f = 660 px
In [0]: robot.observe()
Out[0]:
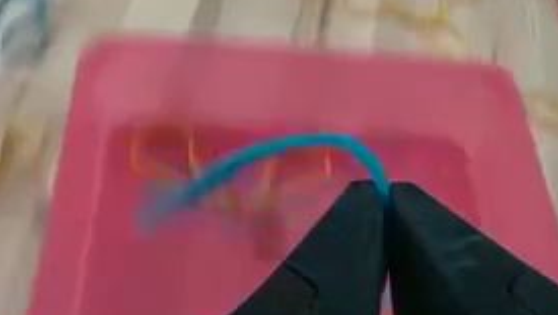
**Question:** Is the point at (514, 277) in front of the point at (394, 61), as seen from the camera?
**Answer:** Yep.

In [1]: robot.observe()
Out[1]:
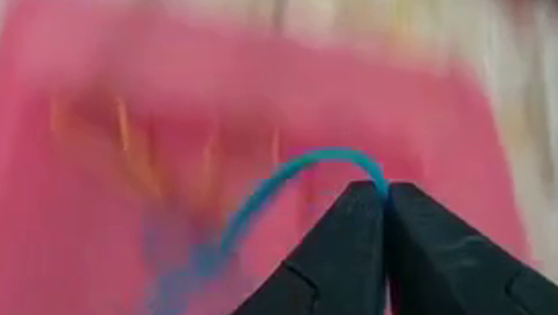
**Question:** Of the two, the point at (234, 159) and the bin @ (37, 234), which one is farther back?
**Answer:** The point at (234, 159).

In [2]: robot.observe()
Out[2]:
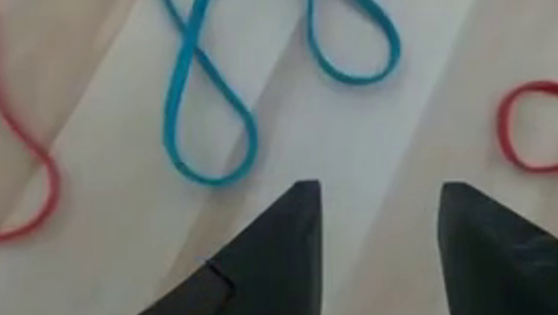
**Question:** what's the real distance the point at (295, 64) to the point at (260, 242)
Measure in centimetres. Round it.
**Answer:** Around 12 centimetres.

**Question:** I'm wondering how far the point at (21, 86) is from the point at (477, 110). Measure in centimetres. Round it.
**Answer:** Around 13 centimetres.

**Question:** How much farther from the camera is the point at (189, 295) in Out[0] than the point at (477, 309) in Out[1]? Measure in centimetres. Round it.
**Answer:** 30 centimetres.

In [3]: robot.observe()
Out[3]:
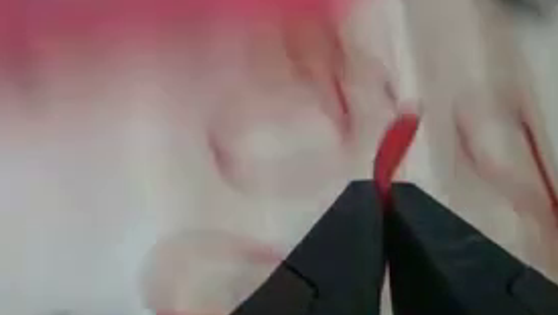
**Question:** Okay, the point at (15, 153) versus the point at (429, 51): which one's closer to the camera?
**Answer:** The point at (15, 153).

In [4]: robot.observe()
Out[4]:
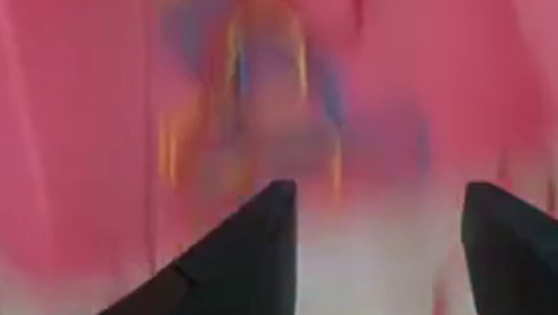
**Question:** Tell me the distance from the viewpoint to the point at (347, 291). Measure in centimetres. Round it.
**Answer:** Around 28 centimetres.

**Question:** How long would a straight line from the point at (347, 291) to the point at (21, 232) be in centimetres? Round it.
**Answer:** Around 13 centimetres.

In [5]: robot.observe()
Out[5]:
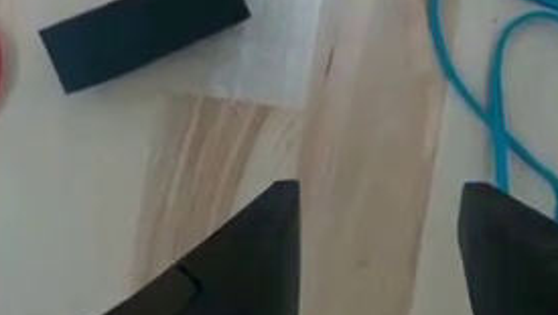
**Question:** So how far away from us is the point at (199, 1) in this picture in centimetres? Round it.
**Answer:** Around 18 centimetres.

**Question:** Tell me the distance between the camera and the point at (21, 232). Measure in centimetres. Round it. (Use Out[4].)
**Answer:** Around 26 centimetres.

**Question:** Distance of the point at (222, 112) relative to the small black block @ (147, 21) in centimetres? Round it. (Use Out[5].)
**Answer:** Around 4 centimetres.

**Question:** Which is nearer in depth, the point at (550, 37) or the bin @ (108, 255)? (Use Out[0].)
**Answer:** The bin @ (108, 255).

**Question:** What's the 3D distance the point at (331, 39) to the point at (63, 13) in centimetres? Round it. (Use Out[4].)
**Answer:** Around 12 centimetres.

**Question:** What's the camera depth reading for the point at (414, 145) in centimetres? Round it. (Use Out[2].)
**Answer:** Around 20 centimetres.

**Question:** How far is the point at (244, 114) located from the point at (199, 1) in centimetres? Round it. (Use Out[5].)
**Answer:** Around 4 centimetres.

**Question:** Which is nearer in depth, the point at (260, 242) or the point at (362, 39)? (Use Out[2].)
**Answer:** The point at (260, 242).

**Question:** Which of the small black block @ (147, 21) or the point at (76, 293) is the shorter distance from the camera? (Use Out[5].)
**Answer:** The small black block @ (147, 21).

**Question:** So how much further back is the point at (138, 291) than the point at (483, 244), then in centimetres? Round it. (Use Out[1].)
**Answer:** Around 23 centimetres.

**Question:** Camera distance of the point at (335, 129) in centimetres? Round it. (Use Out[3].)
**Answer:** Around 31 centimetres.

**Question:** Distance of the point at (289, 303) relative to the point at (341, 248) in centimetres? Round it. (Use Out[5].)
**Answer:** Around 12 centimetres.

